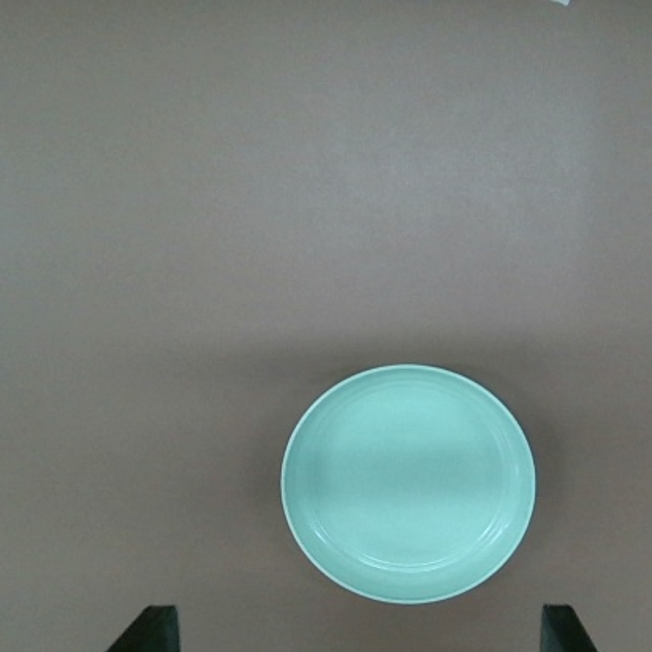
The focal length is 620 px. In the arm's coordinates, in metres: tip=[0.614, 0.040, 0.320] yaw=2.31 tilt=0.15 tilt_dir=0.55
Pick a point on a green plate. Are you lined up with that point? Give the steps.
Green plate: pixel (412, 473)
Going straight down, the gripper lands at: (398, 373)
Gap right in the picture ≈ 0.010 m
Gap up in the picture ≈ -0.086 m
Picture right, in the arm's axes = (cos(yaw), sin(yaw)) = (cos(2.31), sin(2.31)) = (-0.674, 0.739)
Picture up, in the arm's axes = (-sin(yaw), cos(yaw)) = (-0.739, -0.674)
Move = gap right × picture right + gap up × picture up = 0.010 × (-0.674, 0.739) + (-0.086) × (-0.739, -0.674) = (0.057, 0.065) m
New position = tip + move = (0.614, 0.040) + (0.057, 0.065) = (0.671, 0.105) m
Length of the move = √(0.057² + 0.065²) = 0.086 m
Lined up (within 0.02 m)? 0.086 ≥ 0.02, so no
